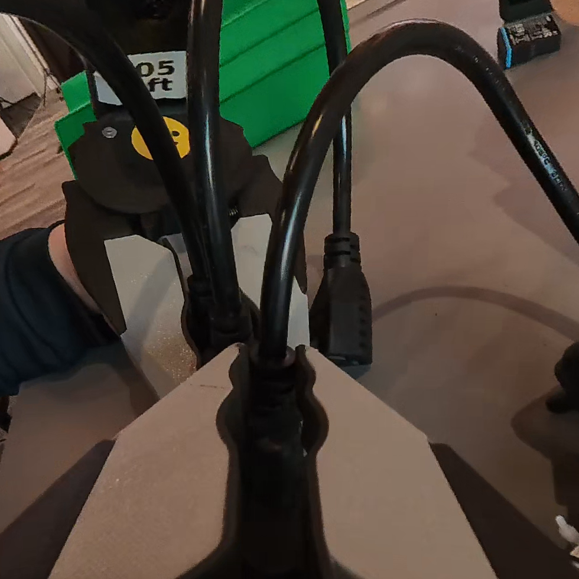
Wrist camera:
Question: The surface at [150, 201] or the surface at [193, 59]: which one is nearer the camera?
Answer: surface at [193, 59]

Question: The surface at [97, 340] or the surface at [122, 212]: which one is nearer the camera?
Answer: surface at [122, 212]

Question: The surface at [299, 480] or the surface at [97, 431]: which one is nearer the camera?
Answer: surface at [299, 480]

